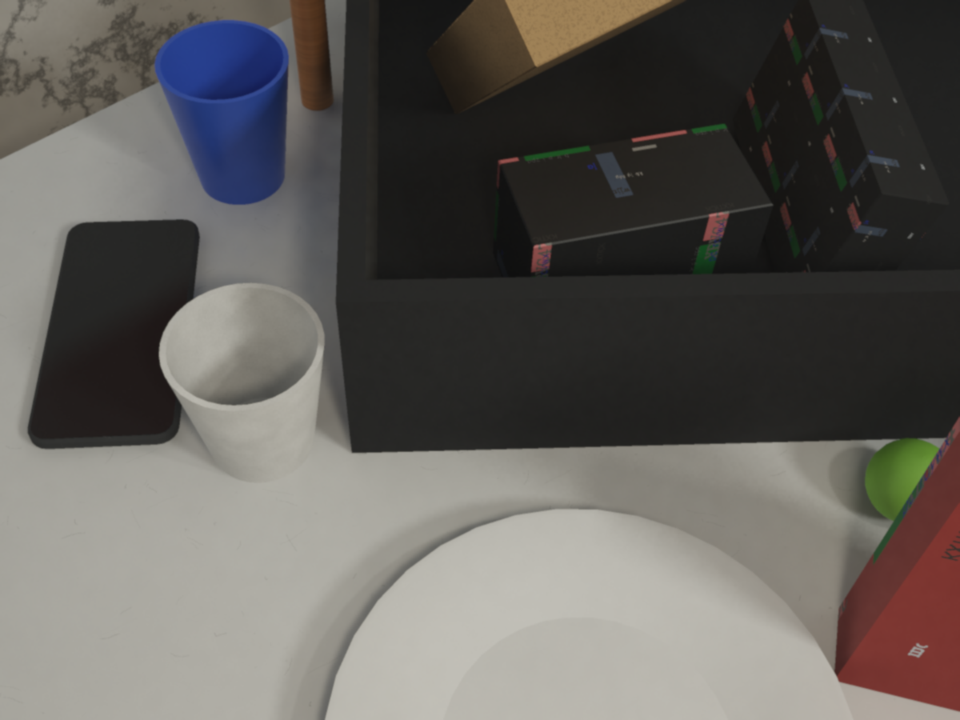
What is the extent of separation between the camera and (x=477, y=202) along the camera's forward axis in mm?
703

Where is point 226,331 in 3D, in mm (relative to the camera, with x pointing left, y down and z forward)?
(126, -14, 569)

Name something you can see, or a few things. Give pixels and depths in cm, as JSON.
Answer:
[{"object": "box", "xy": [631, 209], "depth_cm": 59.8}]

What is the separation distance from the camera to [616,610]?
1.760 feet

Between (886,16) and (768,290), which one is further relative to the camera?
(886,16)

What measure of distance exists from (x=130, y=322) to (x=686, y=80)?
40.4cm

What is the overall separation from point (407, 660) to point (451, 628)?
2.6 centimetres

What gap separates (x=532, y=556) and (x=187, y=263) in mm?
270

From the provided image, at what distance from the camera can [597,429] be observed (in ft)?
1.922

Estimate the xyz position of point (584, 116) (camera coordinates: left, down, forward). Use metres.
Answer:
(-0.069, -0.161, 0.756)

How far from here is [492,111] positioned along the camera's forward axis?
0.756 m

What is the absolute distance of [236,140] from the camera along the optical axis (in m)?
0.651

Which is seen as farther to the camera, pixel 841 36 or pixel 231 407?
pixel 841 36

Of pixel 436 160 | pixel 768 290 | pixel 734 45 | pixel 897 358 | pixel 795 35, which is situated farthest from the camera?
pixel 734 45

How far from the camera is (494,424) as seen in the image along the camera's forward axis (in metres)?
0.578

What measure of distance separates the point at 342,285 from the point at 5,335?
9.46 inches

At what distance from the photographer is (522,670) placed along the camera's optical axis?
51.9 centimetres

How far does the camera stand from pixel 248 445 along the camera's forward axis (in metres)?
0.541
